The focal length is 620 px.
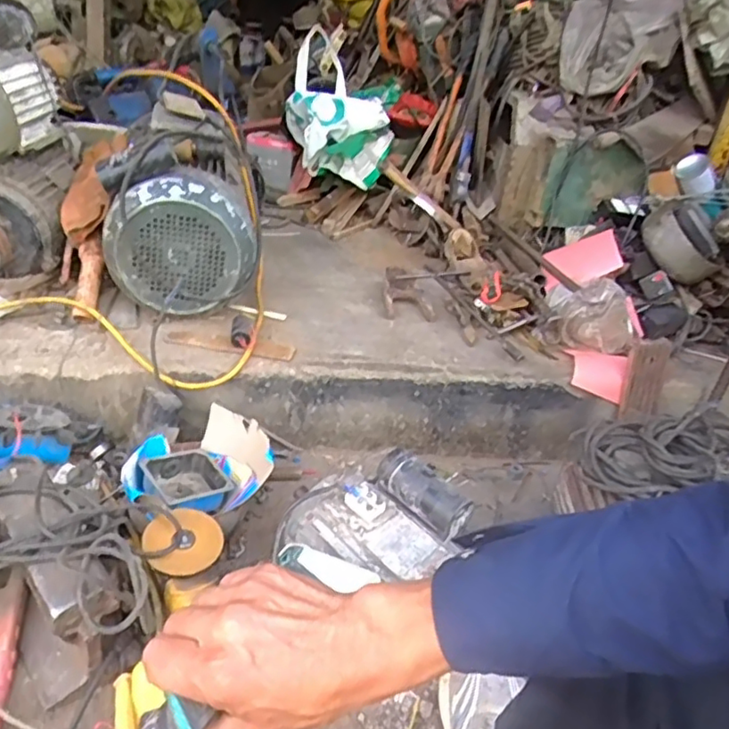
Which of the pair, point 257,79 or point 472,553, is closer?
point 472,553

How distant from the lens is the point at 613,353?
3.960 ft

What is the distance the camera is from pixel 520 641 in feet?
1.076

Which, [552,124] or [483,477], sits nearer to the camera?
[483,477]

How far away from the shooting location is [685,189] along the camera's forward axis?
1.349 metres

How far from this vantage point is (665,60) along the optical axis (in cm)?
163.7

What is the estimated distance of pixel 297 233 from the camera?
164.1 centimetres

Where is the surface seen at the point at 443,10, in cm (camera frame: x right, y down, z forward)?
(25.7, -115.4, 200.6)

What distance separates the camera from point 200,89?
1.252m

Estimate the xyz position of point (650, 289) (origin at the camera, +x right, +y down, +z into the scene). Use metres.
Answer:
(0.583, -0.154, 1.258)

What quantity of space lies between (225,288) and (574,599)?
89.6 centimetres

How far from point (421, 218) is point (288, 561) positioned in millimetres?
1287

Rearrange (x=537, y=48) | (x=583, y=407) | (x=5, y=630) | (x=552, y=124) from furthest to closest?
1. (x=537, y=48)
2. (x=552, y=124)
3. (x=583, y=407)
4. (x=5, y=630)

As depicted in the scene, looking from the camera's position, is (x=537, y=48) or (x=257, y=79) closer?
(x=537, y=48)

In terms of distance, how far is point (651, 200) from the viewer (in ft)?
4.497

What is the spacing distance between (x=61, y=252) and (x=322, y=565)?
802 mm

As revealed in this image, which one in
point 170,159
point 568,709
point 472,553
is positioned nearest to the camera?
point 472,553

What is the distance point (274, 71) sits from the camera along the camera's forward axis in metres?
2.324

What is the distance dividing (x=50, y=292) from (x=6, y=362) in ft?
0.626

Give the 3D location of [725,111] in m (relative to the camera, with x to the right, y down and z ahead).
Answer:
(0.882, -0.617, 1.504)

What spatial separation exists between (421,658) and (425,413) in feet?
2.568

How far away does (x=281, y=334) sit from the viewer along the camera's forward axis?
45.19 inches

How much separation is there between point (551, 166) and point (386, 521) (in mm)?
1045
